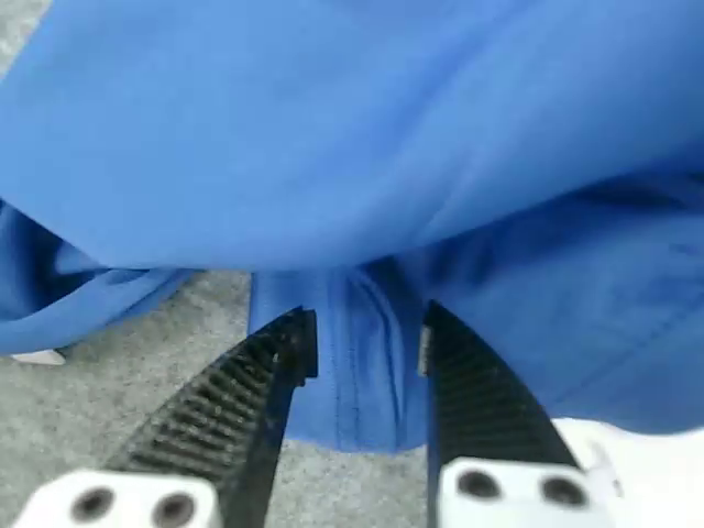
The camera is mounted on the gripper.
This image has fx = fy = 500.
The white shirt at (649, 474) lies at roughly 0.151 m from the camera.
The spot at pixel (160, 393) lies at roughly 0.161 m from the camera.
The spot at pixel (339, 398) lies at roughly 0.146 m from the camera.
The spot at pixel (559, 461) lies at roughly 0.081 m from the camera.
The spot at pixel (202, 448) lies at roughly 0.084 m from the camera.
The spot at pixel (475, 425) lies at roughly 0.089 m from the camera.
